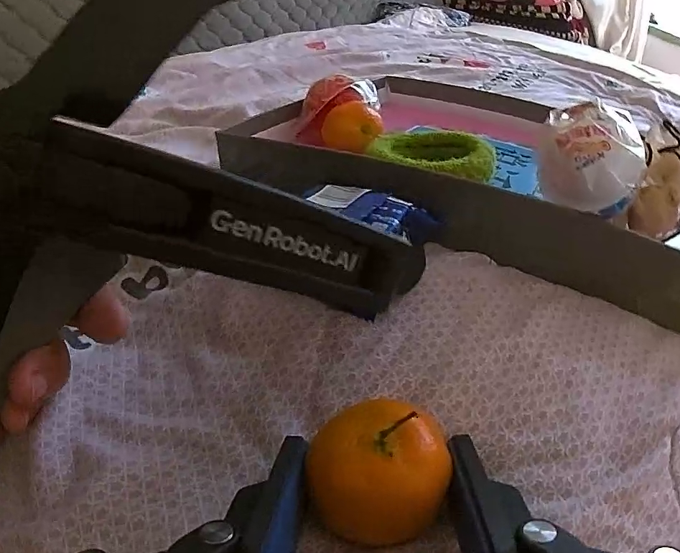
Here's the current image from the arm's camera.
Prompt: Is the point at [295, 104] at less than 68cm from the camera?
Response: Yes

Prompt: Is the gap between the camera and the point at [652, 50] smaller than 430cm?
Response: Yes

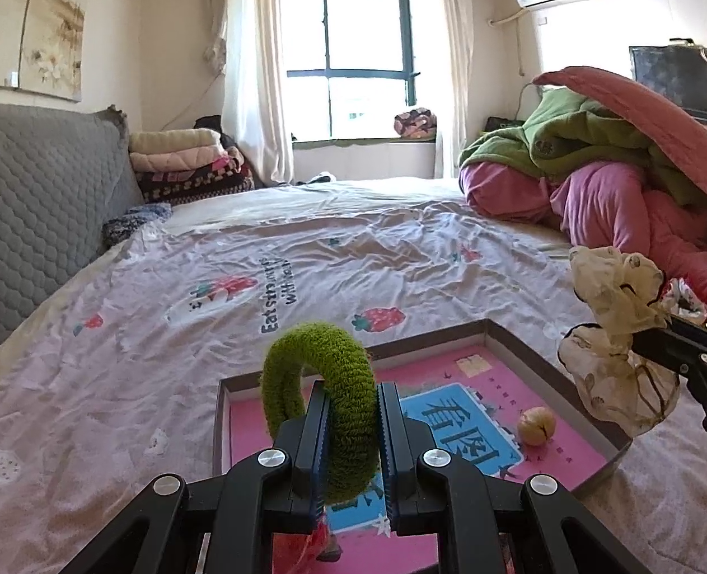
Prompt: Is the point at [607, 253] at less than 9cm from the camera?
Response: No

Prompt: Is the gap between the camera and the point at [221, 51] smaller than 100cm?
Response: No

